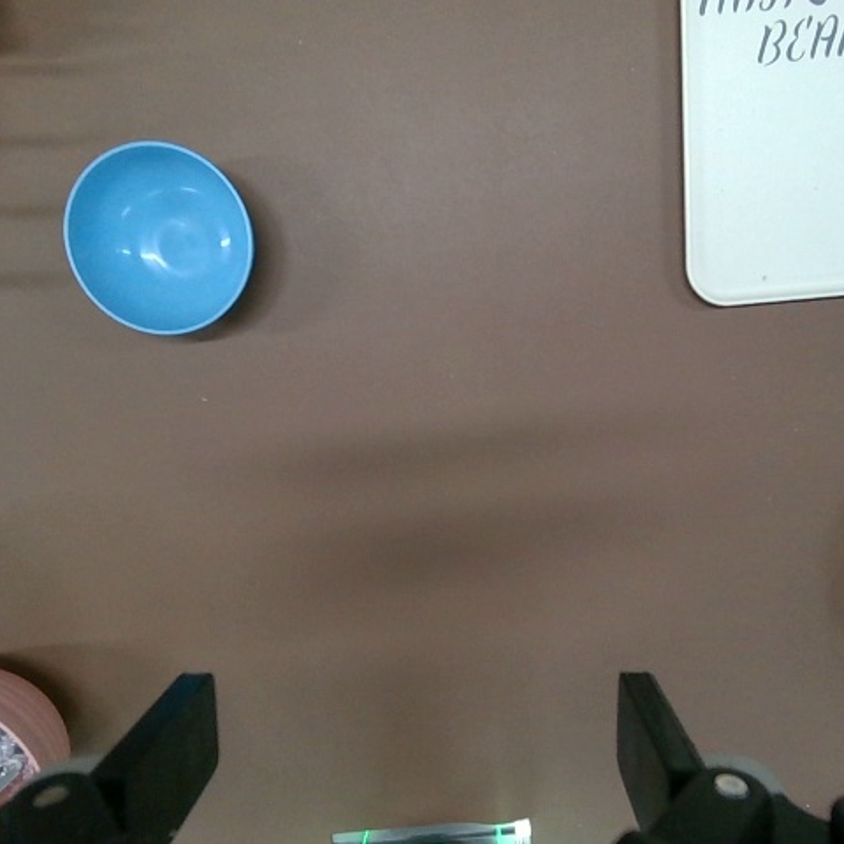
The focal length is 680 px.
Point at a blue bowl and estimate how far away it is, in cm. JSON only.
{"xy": [159, 236], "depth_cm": 52.2}
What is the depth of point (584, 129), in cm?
52.4
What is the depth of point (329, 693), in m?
0.624
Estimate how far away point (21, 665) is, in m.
0.613
